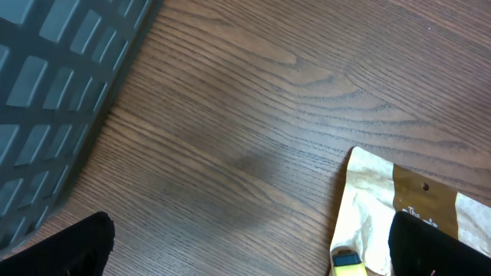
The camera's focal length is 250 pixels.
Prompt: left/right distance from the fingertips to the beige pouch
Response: 5.0 in right

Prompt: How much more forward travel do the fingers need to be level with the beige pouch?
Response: 4.4 in

